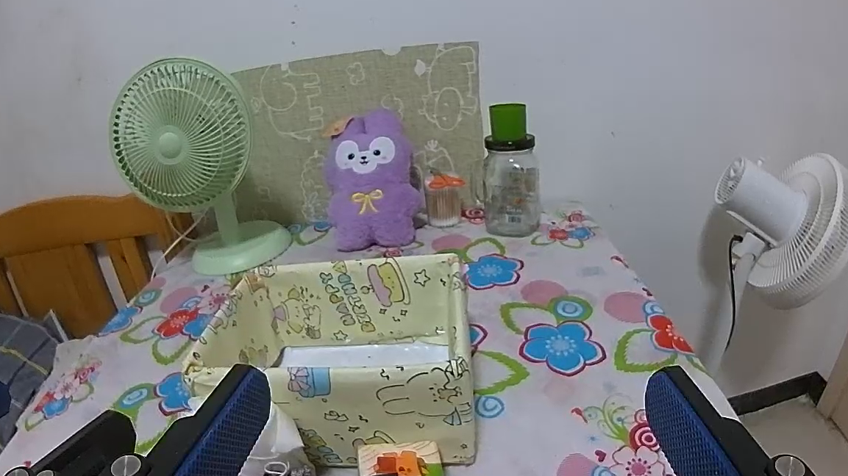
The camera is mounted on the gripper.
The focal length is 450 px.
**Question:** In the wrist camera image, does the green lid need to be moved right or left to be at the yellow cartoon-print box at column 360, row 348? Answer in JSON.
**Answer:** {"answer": "left"}

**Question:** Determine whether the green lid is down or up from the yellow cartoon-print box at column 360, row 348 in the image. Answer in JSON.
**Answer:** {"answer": "up"}

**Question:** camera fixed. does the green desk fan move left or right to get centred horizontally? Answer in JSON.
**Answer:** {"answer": "right"}

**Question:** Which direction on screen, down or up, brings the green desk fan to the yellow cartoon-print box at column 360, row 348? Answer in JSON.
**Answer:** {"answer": "down"}

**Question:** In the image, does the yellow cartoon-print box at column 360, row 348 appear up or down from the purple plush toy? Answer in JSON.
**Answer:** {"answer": "down"}

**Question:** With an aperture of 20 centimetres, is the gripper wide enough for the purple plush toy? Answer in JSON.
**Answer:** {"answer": true}

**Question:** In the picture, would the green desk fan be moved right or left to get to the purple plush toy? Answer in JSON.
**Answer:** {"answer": "right"}

